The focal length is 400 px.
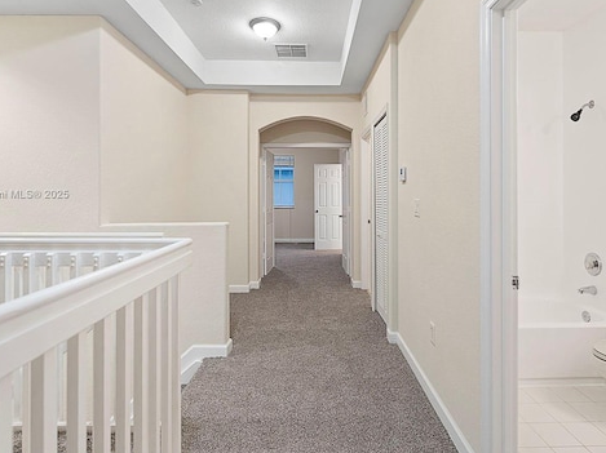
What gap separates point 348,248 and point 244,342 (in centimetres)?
294

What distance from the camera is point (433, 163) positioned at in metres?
2.18

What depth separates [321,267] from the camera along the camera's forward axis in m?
6.61

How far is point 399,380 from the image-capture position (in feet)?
8.47

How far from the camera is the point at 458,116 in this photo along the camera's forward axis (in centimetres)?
180

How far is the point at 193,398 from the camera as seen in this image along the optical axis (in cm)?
242

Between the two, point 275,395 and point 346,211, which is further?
point 346,211

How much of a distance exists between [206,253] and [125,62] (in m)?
1.71

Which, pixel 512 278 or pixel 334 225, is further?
pixel 334 225

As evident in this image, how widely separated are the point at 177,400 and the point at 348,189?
460 centimetres

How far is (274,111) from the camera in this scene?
4951 millimetres

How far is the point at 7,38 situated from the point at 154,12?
102cm

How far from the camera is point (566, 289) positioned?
314 cm

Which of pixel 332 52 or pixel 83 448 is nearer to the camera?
pixel 83 448

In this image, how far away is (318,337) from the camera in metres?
3.36

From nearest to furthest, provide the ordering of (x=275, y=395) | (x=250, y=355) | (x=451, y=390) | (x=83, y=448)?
(x=83, y=448)
(x=451, y=390)
(x=275, y=395)
(x=250, y=355)

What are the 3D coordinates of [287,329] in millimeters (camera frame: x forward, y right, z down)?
(3579, -130, 895)

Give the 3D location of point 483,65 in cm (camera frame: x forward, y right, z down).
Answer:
(148, 71, -63)

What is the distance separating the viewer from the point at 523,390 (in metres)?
2.42

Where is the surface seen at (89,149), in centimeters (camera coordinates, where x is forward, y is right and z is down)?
(286, -152, -56)

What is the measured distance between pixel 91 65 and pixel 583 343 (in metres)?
3.75

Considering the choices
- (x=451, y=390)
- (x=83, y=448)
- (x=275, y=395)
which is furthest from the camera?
(x=275, y=395)

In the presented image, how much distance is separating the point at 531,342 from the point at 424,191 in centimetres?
113
